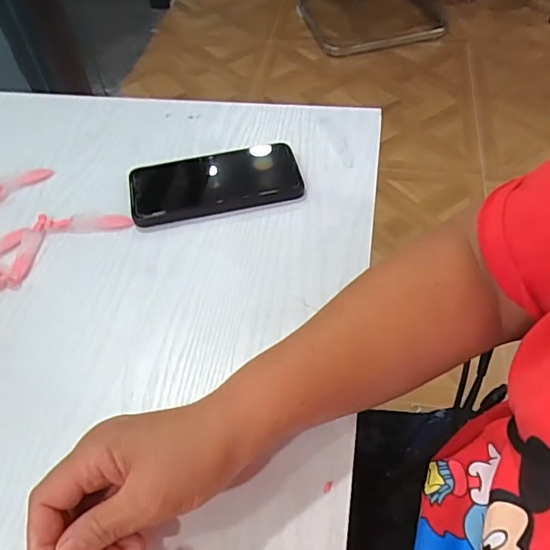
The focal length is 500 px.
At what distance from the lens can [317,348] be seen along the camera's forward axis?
29.4 cm

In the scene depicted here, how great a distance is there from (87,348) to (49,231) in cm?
14.3

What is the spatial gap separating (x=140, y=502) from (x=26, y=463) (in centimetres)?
13.0

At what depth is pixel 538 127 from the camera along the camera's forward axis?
1.496 m

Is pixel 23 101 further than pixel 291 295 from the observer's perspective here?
Yes

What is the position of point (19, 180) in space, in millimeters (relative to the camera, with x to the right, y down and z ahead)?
(-257, -95, 510)

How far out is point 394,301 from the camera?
0.304 meters

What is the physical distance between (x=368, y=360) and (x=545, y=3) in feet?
6.178

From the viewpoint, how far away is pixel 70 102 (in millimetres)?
609

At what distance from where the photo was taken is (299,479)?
0.310 meters

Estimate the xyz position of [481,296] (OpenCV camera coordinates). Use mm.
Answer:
(127, 13, 310)

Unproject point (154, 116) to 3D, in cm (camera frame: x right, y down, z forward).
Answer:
(-13.6, -17.8, 58.1)

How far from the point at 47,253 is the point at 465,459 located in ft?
1.244

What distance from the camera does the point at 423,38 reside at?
5.963 feet

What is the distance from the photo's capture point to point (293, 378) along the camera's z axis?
28.0 cm

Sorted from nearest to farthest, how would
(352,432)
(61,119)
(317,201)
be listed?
(352,432) < (317,201) < (61,119)

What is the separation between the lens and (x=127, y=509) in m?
0.241

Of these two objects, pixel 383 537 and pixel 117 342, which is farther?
pixel 117 342

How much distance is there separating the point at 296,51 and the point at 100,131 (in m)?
1.646

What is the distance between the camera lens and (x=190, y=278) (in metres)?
0.417

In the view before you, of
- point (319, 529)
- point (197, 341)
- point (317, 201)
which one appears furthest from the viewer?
point (317, 201)

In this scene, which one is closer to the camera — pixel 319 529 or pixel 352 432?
pixel 319 529
